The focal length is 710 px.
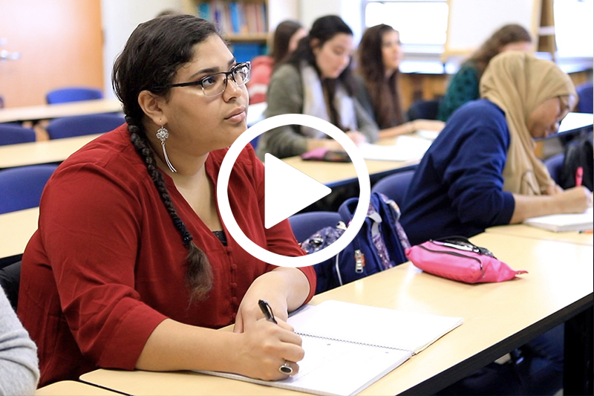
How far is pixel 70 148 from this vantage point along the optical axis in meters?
3.62

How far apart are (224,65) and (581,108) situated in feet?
9.35

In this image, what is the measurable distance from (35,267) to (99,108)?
431cm

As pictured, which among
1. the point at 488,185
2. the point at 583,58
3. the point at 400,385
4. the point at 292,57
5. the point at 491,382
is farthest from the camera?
the point at 583,58

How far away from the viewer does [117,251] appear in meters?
1.29

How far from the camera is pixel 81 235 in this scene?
1249 mm

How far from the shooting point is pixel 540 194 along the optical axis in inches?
104

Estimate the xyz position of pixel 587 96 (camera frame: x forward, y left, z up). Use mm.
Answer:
(4582, -1871, 655)

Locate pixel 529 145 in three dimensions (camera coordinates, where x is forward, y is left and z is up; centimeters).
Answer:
(255, -83, 19)

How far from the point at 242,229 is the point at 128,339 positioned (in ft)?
1.18

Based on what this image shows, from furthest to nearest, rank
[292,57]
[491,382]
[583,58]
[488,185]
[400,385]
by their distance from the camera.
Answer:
1. [583,58]
2. [292,57]
3. [488,185]
4. [491,382]
5. [400,385]

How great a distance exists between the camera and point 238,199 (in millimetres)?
1538

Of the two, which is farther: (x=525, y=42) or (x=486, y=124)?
(x=525, y=42)

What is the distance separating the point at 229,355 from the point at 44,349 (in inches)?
16.0

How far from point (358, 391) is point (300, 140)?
2319 millimetres

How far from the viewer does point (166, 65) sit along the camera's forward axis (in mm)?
1311

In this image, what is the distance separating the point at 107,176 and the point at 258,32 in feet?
19.9

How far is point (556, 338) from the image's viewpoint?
2.21 m

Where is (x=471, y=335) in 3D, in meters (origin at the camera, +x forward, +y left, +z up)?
(1.45, -0.36, -0.28)

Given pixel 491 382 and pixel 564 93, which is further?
pixel 564 93

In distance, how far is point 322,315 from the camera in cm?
153

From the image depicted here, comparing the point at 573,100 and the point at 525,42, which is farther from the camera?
the point at 525,42

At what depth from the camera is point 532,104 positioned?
248cm
